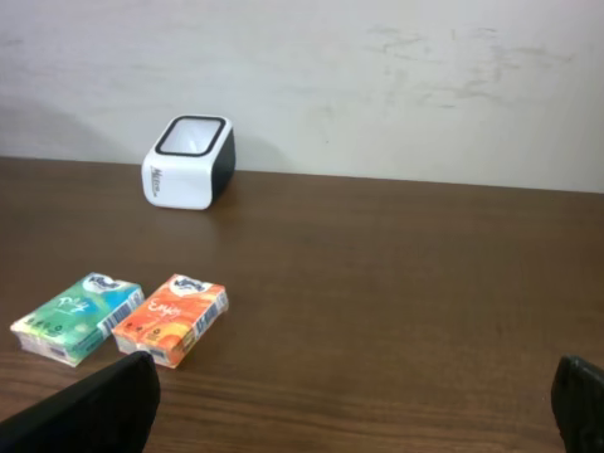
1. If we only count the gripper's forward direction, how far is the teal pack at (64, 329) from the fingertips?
16.7 cm
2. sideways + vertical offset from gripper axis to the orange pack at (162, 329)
left by 14.0 cm and down by 12.1 cm
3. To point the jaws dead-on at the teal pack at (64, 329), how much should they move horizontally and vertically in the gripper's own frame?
left by 21.5 cm and down by 12.3 cm
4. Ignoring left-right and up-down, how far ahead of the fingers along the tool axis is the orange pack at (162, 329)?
16.6 cm
